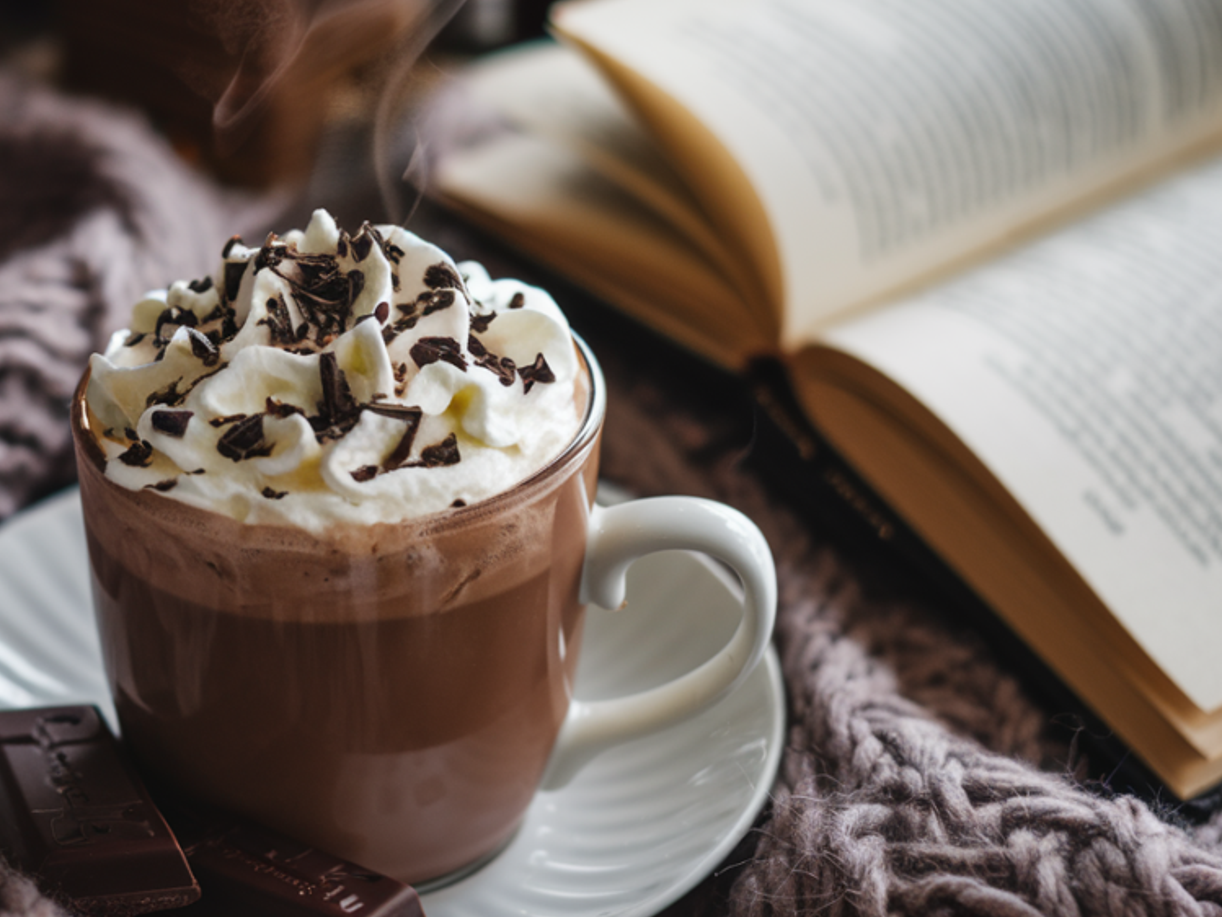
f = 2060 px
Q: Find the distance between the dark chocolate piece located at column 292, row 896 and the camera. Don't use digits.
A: Three hundred twenty-four millimetres.
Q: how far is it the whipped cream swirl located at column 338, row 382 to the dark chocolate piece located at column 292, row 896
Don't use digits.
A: Eighty-one millimetres.
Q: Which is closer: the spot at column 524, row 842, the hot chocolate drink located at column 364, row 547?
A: The hot chocolate drink located at column 364, row 547.
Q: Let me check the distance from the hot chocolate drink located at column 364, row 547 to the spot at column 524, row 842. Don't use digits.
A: Eighty-four millimetres.
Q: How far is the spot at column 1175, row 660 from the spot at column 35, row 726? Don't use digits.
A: Two hundred six millimetres.
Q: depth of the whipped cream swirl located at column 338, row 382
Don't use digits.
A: Three hundred twenty-three millimetres.
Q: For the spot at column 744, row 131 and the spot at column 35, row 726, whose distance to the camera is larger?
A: The spot at column 744, row 131.
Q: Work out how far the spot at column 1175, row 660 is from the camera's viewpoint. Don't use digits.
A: Three hundred seventy-four millimetres.
